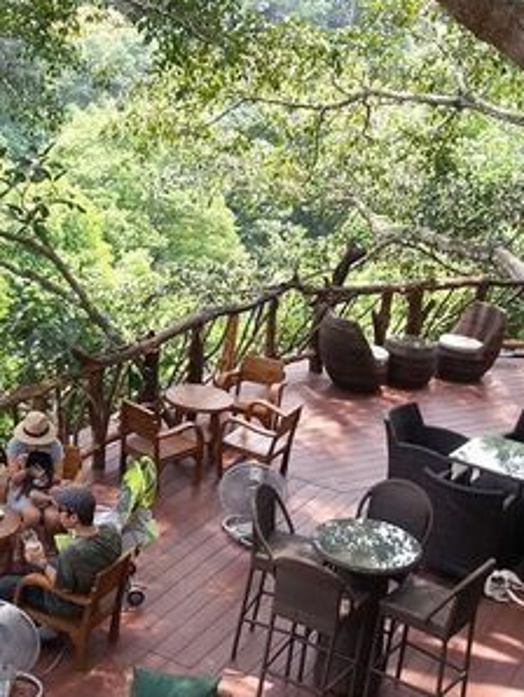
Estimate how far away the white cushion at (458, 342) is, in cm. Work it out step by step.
Edge pixels: (439, 337), (482, 348)
Actual size ≈ 42.2 cm
Apparent size = √((482 − 439)² + (348 − 337)²) = 44 px
Focal length ≈ 1110 px
Distance from the camera = focal length × actual size / apparent size = 1110 × 42.2 / 44 = 1064.6 cm
